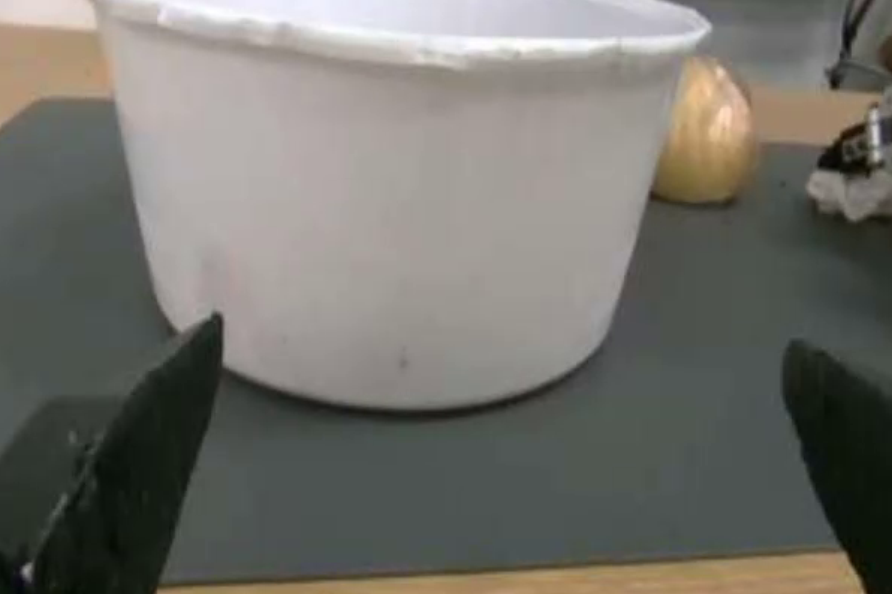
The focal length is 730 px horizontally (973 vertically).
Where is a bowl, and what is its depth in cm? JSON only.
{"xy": [385, 166], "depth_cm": 20.3}
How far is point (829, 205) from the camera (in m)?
0.447
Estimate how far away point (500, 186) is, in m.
0.213
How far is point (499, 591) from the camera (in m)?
0.193
